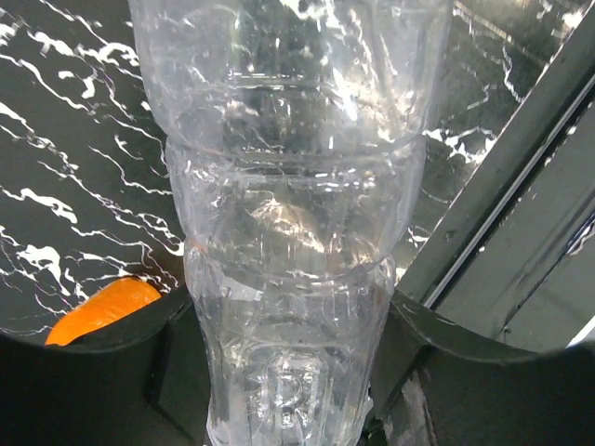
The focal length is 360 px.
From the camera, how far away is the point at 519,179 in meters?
0.29

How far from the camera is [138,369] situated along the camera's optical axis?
6.6cm

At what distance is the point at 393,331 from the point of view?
0.10m

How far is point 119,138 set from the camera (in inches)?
11.80

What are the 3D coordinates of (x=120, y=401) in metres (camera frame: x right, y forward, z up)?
(-0.030, 0.060, -0.029)

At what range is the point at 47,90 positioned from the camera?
292 millimetres

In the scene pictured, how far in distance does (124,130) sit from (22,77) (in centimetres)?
9.0

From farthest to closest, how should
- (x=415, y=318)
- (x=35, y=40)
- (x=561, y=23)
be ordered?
(x=35, y=40)
(x=561, y=23)
(x=415, y=318)

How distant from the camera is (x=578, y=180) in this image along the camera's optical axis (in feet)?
0.95

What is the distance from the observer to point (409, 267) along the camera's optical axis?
12.56 inches

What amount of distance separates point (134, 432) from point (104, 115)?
29.3cm

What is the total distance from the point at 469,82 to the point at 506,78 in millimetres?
27

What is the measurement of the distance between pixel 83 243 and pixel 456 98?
341 millimetres

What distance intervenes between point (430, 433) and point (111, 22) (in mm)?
333

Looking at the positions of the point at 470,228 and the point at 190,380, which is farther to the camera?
the point at 470,228

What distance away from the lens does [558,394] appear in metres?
0.04

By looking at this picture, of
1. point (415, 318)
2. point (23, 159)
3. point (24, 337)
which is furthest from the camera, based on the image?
point (24, 337)

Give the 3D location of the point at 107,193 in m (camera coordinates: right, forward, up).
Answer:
(-0.166, 0.313, 0.028)

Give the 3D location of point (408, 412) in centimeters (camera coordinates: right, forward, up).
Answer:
(2.6, 8.4, -4.3)

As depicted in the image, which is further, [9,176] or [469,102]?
[9,176]

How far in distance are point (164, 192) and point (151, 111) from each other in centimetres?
6.7

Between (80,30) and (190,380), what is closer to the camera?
(190,380)

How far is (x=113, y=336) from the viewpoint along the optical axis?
0.07 m
